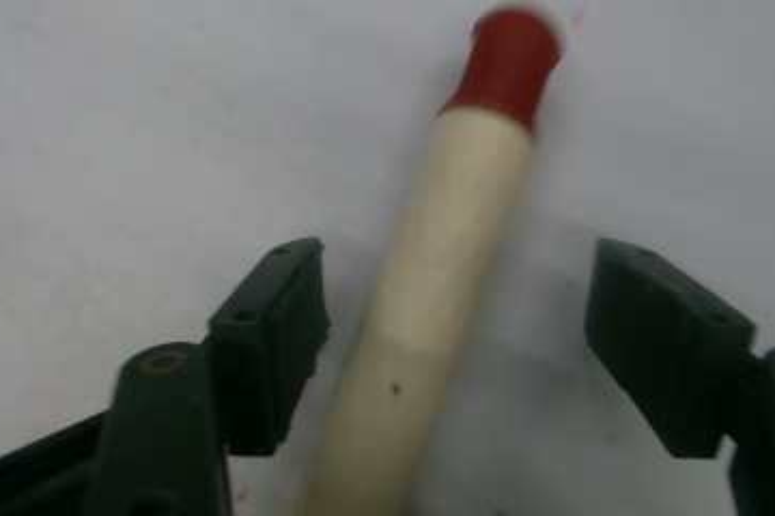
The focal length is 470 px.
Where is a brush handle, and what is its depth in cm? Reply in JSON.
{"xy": [438, 280], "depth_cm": 9.8}
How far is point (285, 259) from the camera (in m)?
0.083
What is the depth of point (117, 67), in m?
0.122
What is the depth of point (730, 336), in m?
0.064
